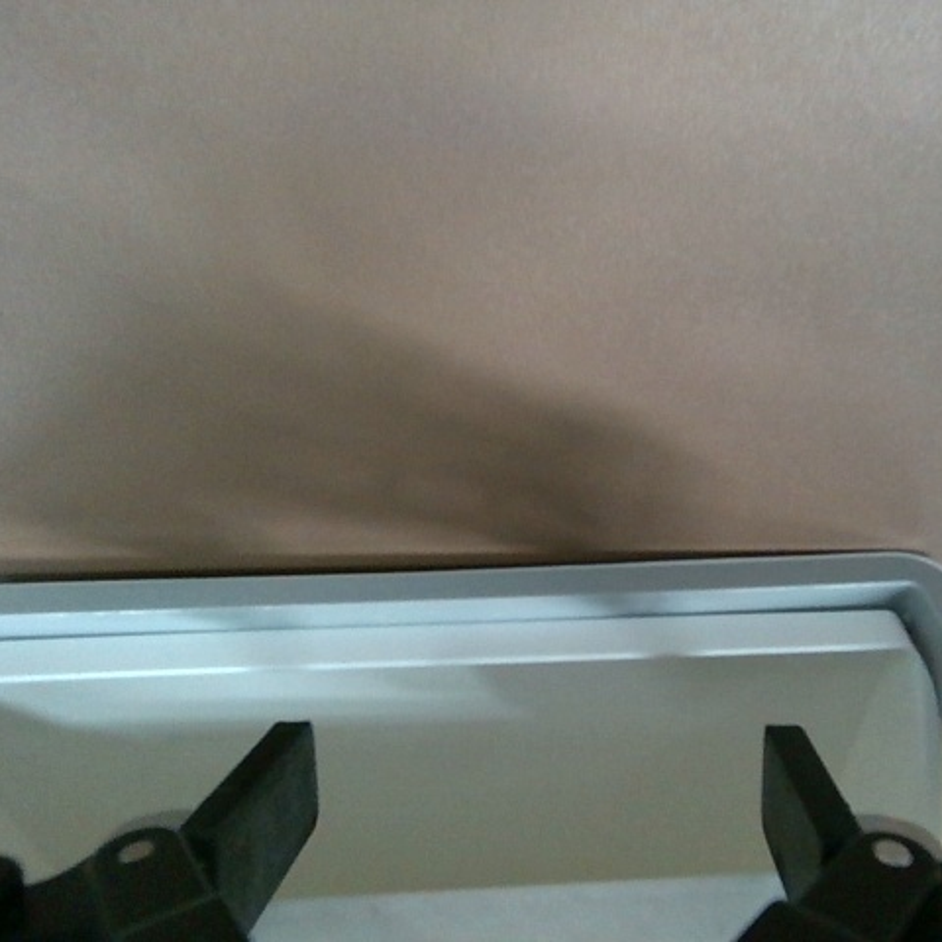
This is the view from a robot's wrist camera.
Moving straight along its axis, the tool tip reaches the level of the drawer at (x=542, y=648) after 0.9 inches.
The gripper's vertical error to the drawer at (x=542, y=648), expressed in its own frame, is 0.8 inches up.
